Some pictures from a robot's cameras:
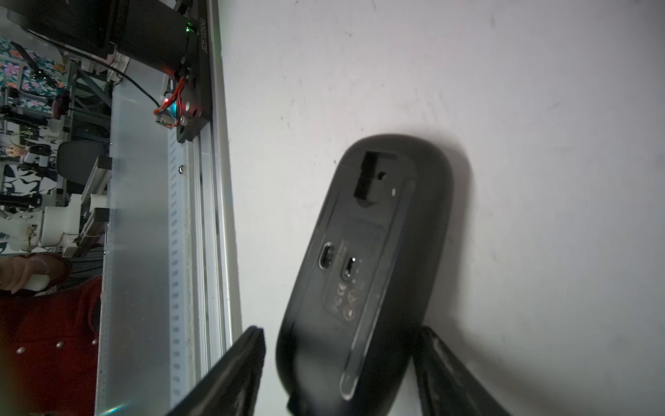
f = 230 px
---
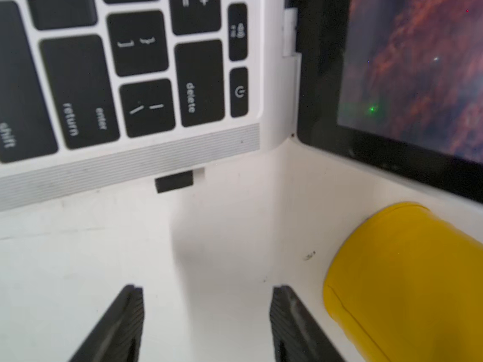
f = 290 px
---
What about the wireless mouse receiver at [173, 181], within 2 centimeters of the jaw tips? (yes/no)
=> no
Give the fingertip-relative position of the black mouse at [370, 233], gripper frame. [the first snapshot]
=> Travel 1.2 centimeters right, 4.2 centimeters up and 0.9 centimeters forward.
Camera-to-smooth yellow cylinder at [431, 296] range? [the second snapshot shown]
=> The depth is 13.3 centimeters.
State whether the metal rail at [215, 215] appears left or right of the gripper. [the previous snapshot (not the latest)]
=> Easy: left.
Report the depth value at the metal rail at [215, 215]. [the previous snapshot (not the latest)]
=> I'd say 20.9 centimeters.
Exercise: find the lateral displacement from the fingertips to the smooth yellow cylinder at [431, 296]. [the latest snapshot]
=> Best guess: 10.6 centimeters right.
